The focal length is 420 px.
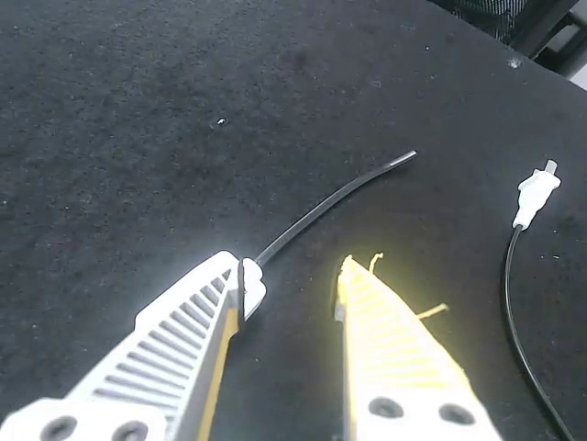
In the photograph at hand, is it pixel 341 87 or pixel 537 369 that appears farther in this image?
pixel 341 87

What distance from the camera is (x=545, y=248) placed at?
0.259 metres

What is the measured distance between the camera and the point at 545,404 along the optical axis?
0.660ft

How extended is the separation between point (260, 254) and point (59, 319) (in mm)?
82

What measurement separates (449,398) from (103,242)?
14.5 cm

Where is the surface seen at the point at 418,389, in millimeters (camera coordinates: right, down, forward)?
(25, 33, 78)

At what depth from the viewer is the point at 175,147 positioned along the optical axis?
20.6 centimetres

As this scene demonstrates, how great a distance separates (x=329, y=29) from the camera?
0.932ft

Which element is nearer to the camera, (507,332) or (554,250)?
(507,332)

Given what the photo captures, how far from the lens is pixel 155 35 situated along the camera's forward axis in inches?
9.36

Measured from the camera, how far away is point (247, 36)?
0.259 meters

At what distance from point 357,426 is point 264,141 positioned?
17.2cm

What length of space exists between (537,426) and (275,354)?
12.9cm

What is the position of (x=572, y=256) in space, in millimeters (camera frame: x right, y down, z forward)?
(181, 26, 261)

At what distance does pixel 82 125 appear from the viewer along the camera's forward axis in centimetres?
19.8

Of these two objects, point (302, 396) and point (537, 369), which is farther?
point (537, 369)

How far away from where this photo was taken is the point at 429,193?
0.839ft

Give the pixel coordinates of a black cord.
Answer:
(332, 198)
